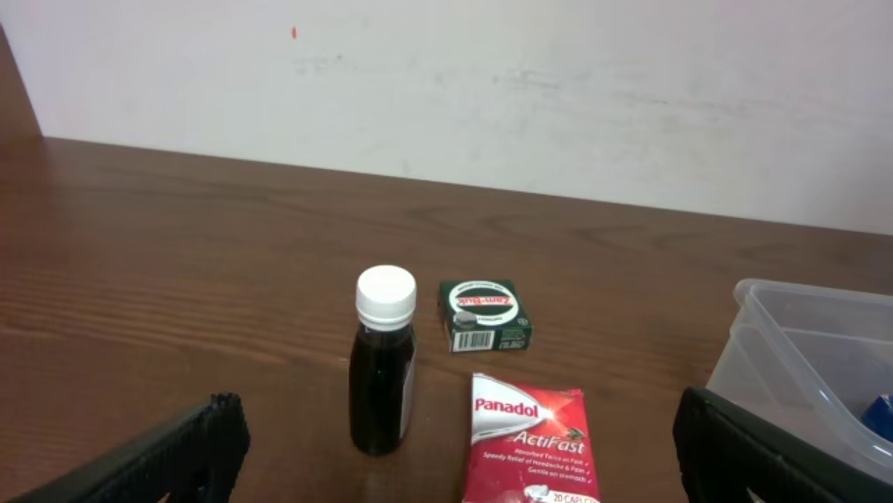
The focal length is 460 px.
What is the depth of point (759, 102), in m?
0.531
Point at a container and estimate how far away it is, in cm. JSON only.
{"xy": [804, 368], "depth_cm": 22.7}
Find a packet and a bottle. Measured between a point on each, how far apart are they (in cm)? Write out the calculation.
Packet: at (532, 467), depth ≈ 23.3 cm
Bottle: at (383, 355), depth ≈ 22.9 cm
Gap across the image ≈ 9.7 cm
Depth gap = 23.3 - 22.9 = 0.4 cm
Straight-line distance = √(gap across the image² + depth gap²) = √(9.7² + 0.4²) = 9.7 cm
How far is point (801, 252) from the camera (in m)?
0.552
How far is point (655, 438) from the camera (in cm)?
29.8
